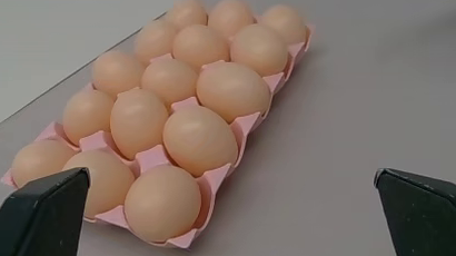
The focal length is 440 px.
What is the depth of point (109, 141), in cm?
27.3
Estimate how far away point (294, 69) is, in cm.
34.8
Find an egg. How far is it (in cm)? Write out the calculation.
Pixel: (162, 203)
Opposite edges: (127, 221), (197, 186)
Size in pixels = √((197 - 127)² + (221 - 186)²) = 78 px
Real size ≈ 4.1 cm
Distance = focal length × real size / size in pixels = 440 × 4.1 / 78 = 23.1 cm
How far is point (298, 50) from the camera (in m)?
0.315
